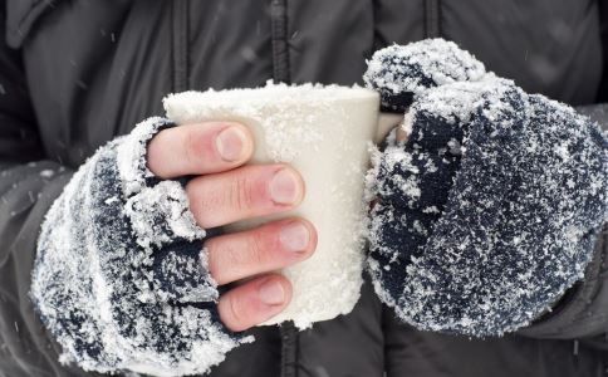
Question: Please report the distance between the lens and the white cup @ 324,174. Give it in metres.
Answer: Approximately 0.371 m.

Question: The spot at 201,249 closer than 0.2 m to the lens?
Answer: Nope.

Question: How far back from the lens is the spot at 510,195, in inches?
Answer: Approximately 14.4 in.

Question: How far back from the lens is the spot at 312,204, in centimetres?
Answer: Approximately 37.5 cm.

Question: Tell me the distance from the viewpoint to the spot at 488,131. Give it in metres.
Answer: Approximately 0.363 m.

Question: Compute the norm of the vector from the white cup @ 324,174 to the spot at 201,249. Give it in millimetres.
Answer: Approximately 60 mm.

